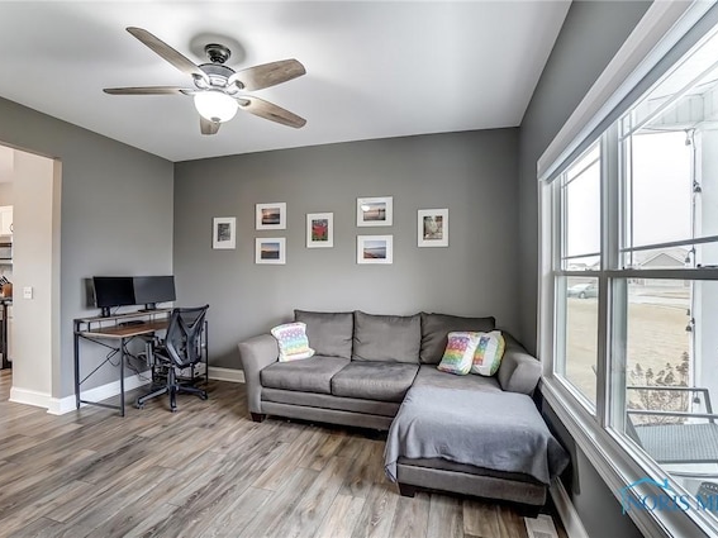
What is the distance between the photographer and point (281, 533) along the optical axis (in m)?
1.79

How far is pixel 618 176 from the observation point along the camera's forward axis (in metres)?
1.52

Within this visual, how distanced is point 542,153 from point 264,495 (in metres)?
2.95

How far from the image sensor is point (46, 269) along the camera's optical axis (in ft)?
10.7

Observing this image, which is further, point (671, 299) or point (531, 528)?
point (531, 528)

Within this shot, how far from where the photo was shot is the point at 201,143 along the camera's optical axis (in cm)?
389

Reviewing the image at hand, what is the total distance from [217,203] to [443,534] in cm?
407

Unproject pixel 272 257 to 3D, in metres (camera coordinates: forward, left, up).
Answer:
(4.13, 1.05, 0.14)

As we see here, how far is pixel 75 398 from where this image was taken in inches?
131

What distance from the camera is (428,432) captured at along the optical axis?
1.99 m

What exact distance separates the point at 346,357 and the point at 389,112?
7.80ft

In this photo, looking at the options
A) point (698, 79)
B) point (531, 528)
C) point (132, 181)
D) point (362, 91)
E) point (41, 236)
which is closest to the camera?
point (698, 79)

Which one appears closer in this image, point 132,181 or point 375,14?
point 375,14

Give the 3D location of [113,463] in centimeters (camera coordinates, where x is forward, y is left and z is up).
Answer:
(239, 174, -138)

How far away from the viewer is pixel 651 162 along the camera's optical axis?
130 centimetres

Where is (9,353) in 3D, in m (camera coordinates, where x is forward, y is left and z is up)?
(4.69, 4.90, -1.19)

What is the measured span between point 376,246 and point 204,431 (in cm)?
240

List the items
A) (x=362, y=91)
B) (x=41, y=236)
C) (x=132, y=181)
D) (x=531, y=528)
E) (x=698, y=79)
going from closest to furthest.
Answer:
(x=698, y=79) < (x=531, y=528) < (x=362, y=91) < (x=41, y=236) < (x=132, y=181)

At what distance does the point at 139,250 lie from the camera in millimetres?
4036

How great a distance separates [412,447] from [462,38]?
2.44m

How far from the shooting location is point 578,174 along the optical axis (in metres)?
2.10

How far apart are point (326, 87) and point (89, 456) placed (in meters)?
3.28

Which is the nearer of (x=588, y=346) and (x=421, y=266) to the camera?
(x=588, y=346)
